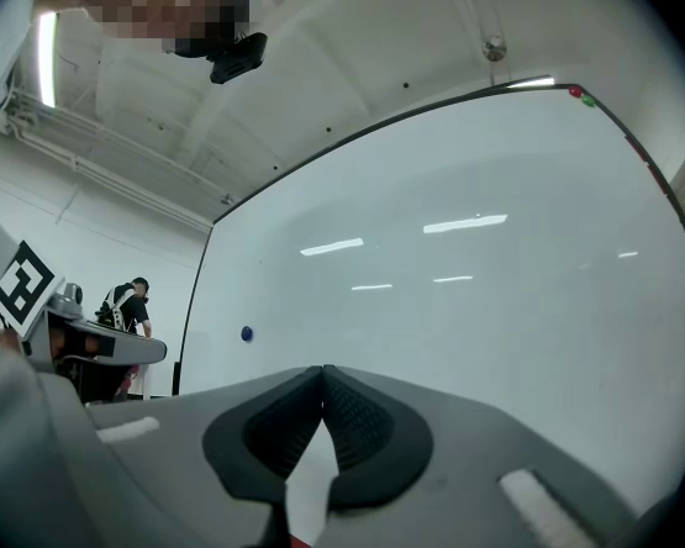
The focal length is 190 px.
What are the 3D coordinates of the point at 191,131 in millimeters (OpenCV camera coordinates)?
(-1992, -1963, 1675)

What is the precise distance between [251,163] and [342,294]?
3054 mm

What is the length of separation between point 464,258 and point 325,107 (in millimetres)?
2529

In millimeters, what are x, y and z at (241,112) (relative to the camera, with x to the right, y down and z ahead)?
(-1202, -2012, 1668)

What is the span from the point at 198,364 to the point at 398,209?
610mm

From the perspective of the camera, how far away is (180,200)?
204.0cm

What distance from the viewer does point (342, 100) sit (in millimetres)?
1694

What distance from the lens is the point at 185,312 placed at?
209.0cm

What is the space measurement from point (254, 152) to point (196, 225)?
4.515 ft

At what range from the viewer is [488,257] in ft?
0.599

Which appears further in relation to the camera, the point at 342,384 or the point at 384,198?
the point at 384,198

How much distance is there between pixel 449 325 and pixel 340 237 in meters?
0.195

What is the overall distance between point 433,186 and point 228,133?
9.593ft

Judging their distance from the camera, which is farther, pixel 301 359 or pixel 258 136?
pixel 258 136

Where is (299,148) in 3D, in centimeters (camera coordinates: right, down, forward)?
(-57.0, -175.2, 226.0)

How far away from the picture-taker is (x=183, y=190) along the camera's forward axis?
2.076 meters

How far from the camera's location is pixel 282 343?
283 mm

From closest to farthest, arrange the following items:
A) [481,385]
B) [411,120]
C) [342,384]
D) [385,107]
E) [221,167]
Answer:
1. [342,384]
2. [481,385]
3. [411,120]
4. [385,107]
5. [221,167]

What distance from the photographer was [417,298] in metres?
0.209

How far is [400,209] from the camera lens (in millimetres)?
254

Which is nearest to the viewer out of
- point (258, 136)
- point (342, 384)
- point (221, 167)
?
point (342, 384)

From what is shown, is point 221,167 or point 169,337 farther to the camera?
point 221,167

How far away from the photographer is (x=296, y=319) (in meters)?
0.284
